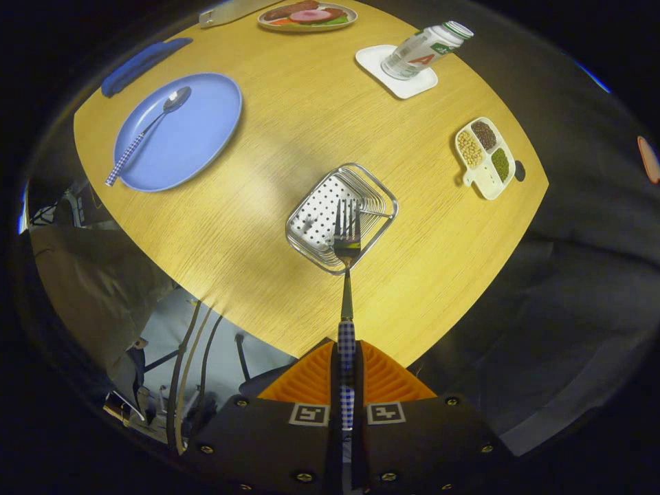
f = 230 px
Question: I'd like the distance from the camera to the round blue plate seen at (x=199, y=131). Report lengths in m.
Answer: 0.226 m.

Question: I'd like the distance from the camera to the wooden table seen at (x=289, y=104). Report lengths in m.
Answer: 0.248 m.

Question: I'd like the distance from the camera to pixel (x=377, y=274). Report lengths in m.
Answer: 0.334 m.

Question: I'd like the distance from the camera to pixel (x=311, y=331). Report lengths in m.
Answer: 0.341 m.

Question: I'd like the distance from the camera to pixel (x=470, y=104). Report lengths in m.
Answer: 0.295 m.

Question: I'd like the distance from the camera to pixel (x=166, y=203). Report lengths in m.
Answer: 0.245 m.

